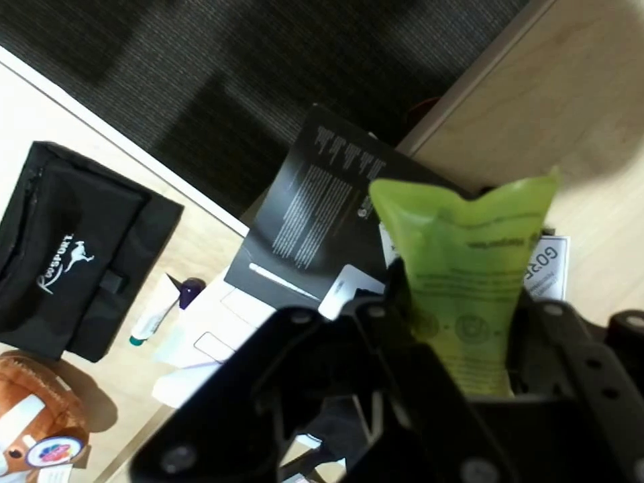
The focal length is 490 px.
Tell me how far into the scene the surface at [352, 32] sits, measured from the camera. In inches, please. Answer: 38.9 inches
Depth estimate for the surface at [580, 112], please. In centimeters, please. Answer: 28.4 centimeters
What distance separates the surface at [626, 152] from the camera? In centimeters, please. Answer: 29.7 centimeters
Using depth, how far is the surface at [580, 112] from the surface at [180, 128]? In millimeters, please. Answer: 911 millimeters
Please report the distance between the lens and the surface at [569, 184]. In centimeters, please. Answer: 30.6 centimeters
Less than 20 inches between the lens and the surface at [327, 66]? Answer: No
